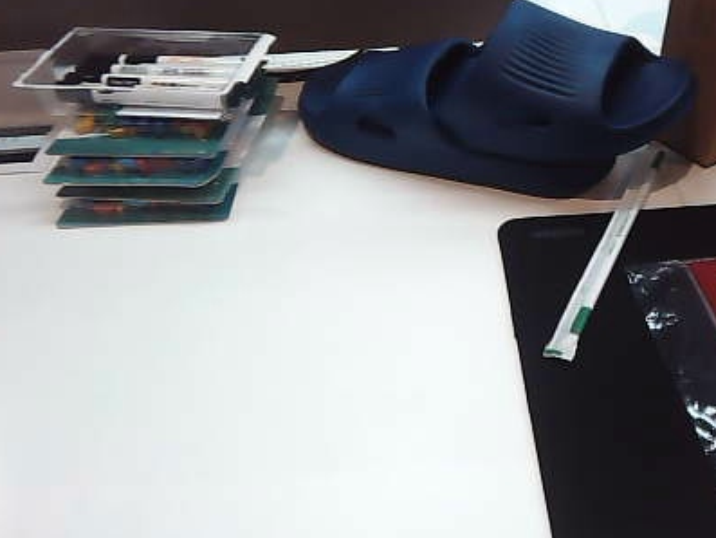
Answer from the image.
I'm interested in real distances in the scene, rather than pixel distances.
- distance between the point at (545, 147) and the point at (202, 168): 0.256 metres.
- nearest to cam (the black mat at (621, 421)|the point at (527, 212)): The black mat at (621, 421).
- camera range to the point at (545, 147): 0.587 metres.
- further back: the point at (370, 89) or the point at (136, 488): The point at (370, 89).
